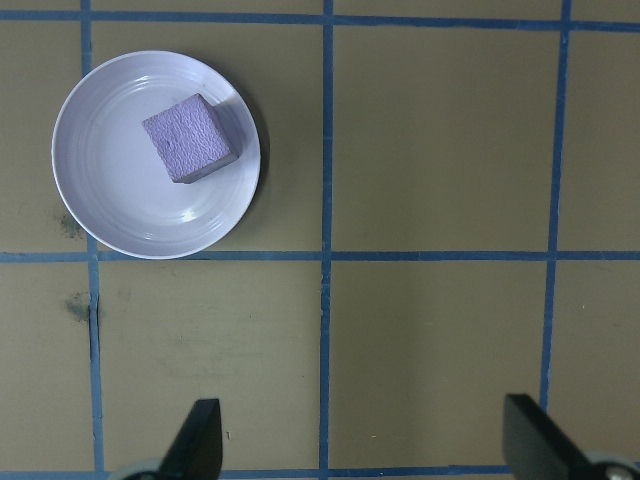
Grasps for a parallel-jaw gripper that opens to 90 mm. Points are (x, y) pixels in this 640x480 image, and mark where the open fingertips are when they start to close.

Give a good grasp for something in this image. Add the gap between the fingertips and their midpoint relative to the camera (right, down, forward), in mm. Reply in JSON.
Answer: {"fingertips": [[157, 160], [233, 121]], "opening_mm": 81, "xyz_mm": [-122, -90, 435]}

